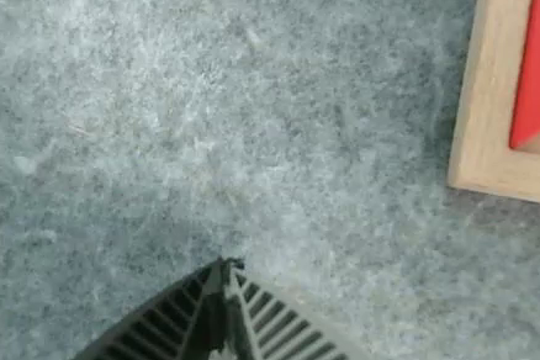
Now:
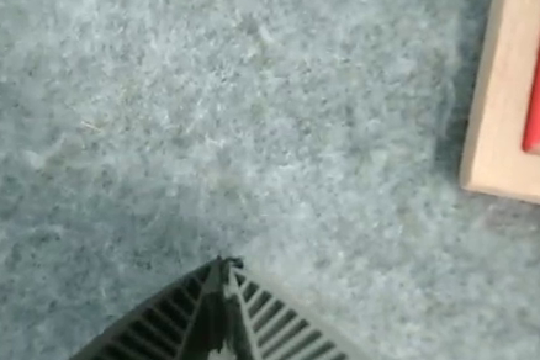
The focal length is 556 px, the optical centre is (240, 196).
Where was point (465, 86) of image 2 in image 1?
[452, 84]
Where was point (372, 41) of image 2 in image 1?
[360, 41]
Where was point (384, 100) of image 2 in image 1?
[372, 99]
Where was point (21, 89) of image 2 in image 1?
[11, 95]
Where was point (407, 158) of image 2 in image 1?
[396, 157]
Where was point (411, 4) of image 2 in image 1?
[397, 3]
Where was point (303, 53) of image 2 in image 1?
[291, 54]
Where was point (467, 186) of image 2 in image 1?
[456, 184]
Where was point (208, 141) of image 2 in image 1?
[198, 143]
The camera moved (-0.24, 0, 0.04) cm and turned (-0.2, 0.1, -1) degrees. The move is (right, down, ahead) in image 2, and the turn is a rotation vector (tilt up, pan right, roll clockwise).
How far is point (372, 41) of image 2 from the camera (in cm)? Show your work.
Same point in image 1: (360, 41)
Lens distortion: small
With the camera's turn undone = (360, 41) rotated by (0.2, -0.1, 1) degrees = (362, 41)
Shift in x = 362 - 372 = -10 px
Pixels from centre = 362 - 240 = 122 px
Depth = (focal length * move right - pixels from centre * move ahead) / shift = (556 * (-0.24) - 122 * 0.04) / (-10) = (-133.44 - 4.88) / (-10) = -138.32 / (-10) = 13.8 cm
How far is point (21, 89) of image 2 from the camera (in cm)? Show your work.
Same point in image 1: (11, 95)
Lens distortion: small
With the camera's turn undone = (11, 95) rotated by (0.2, -0.1, 1) degrees = (12, 89)
Shift in x = 12 - 21 = -9 px, too small to triangulate
Depth by eye ~ 14.3 cm
